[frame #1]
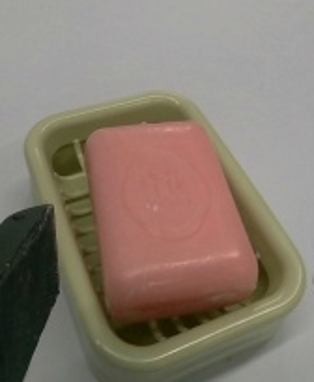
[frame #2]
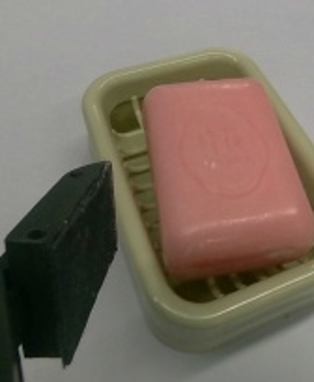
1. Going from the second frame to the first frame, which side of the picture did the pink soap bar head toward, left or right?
left
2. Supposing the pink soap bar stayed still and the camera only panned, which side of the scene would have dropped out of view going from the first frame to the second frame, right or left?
right
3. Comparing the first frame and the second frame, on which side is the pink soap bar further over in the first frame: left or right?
left
